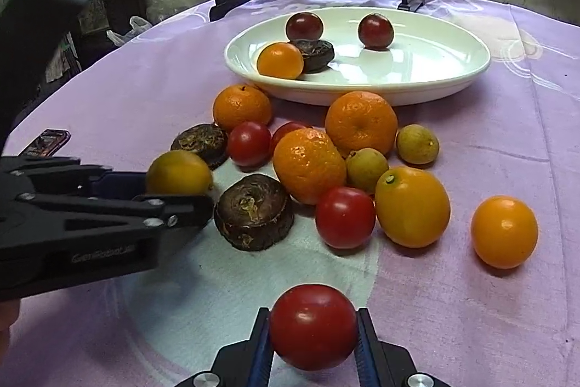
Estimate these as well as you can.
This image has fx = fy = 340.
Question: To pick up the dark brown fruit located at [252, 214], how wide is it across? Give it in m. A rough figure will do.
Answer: The dark brown fruit located at [252, 214]: about 0.04m.

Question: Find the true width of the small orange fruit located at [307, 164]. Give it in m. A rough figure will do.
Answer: I'd put it at 0.03m.

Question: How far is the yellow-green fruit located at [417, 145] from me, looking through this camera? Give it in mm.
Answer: I'd estimate 195mm.

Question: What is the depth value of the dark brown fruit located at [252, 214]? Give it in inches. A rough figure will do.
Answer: 7in or so.

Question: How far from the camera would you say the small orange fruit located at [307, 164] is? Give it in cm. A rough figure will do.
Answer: That's 17cm.

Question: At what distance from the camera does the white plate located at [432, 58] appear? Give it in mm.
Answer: The depth is 299mm.

